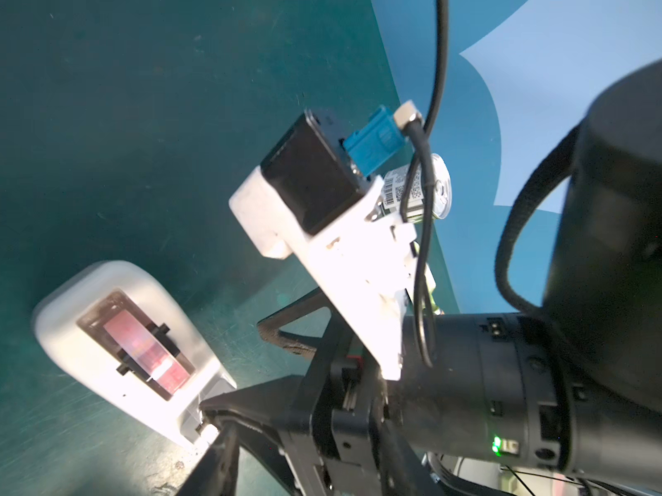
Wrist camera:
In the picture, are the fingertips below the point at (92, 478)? no
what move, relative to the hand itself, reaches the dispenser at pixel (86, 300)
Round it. 10 cm to the left; 1 cm up; 4 cm forward
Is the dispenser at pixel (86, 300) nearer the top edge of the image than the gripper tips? yes
